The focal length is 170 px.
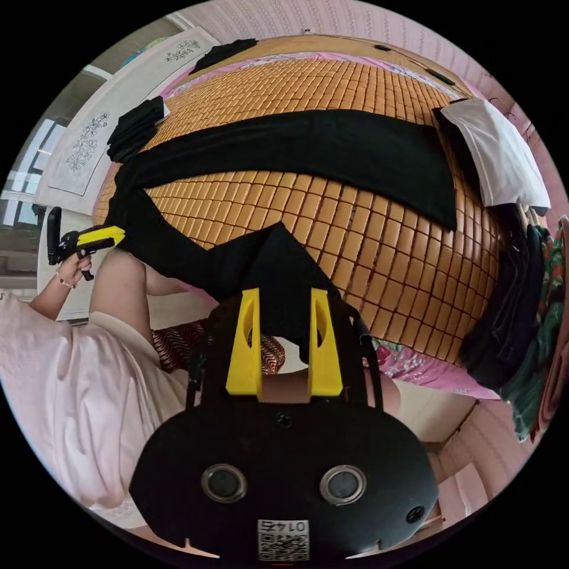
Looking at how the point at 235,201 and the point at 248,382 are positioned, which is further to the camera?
the point at 235,201

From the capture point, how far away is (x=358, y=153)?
0.620ft

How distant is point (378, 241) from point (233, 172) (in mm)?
264

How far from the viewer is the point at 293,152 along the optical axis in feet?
0.703

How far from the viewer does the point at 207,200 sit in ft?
0.846

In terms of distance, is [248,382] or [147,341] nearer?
[248,382]

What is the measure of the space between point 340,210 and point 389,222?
6.9 cm

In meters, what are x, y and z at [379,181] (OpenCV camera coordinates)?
(0.134, -0.152, 0.184)

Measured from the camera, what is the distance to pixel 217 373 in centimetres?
6.3

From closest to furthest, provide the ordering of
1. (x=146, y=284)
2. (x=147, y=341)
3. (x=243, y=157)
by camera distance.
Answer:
(x=243, y=157), (x=147, y=341), (x=146, y=284)

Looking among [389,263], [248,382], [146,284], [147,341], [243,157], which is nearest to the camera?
[248,382]

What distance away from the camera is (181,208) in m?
0.275

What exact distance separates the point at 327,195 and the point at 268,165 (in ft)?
0.367

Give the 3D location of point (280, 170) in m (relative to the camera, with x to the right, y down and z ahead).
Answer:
(-0.006, -0.186, 0.222)

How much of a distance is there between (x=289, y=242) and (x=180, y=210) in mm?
246

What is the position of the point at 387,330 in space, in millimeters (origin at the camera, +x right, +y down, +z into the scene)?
(135, 53, 190)

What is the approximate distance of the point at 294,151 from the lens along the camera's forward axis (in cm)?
21.4

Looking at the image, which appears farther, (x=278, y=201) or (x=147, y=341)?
(x=147, y=341)

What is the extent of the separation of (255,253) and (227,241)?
4.9 centimetres

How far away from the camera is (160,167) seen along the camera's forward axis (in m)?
0.293

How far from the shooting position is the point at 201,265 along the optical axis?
251 millimetres

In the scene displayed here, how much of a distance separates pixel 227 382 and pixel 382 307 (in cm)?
20.0

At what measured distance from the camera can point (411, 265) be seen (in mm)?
182
